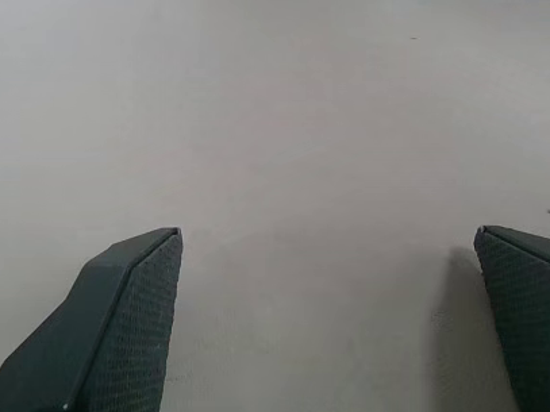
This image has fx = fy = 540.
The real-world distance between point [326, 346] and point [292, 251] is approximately 22 mm.
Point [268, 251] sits 110 mm from the camera.
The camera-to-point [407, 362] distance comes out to 93 mm.
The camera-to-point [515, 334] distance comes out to 87 mm.
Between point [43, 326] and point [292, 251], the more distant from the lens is point [292, 251].
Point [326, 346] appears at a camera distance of 96 mm.
